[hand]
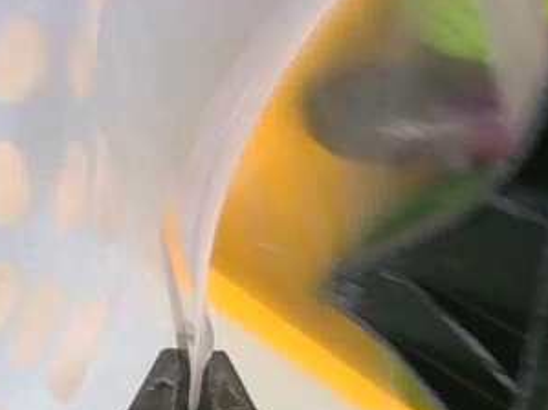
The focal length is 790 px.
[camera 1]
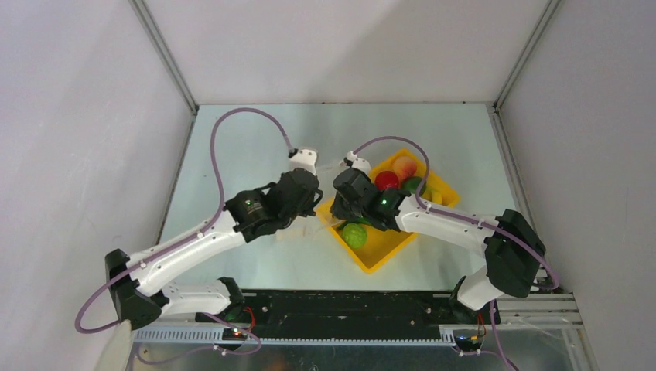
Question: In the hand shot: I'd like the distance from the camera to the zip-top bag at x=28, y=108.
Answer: about 34.7 centimeters

